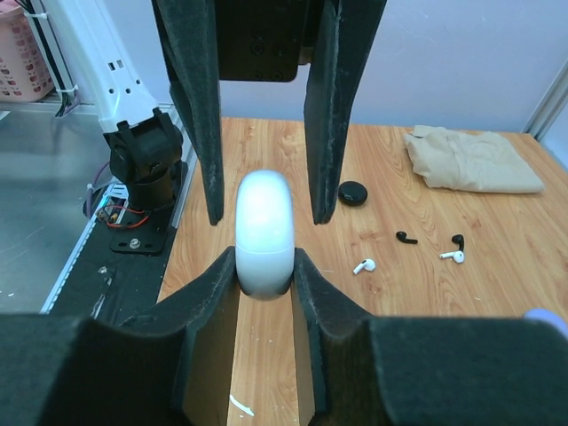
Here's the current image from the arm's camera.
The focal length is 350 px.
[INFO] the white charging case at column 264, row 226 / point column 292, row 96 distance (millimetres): 670
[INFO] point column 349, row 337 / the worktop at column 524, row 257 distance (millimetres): 581
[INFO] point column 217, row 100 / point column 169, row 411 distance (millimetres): 90
